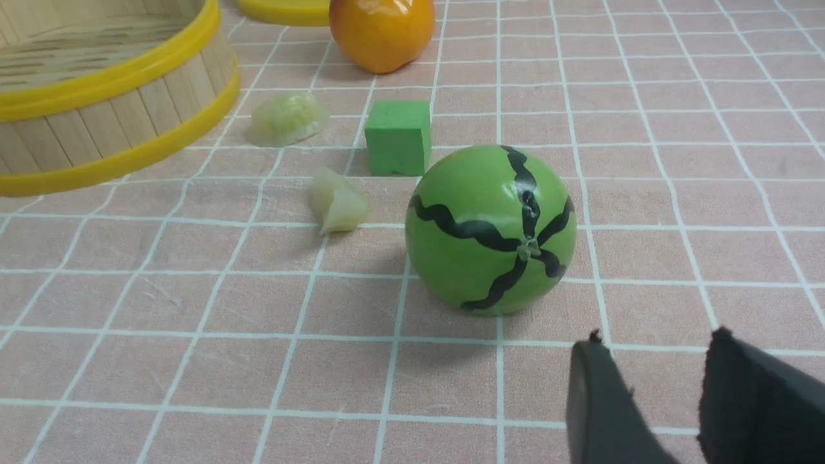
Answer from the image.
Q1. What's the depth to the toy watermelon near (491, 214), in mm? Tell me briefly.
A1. From the lens, the toy watermelon near (491, 214) is about 230 millimetres away.

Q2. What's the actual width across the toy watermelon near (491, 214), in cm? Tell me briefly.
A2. Side to side, the width of the toy watermelon near (491, 214) is about 7.2 centimetres.

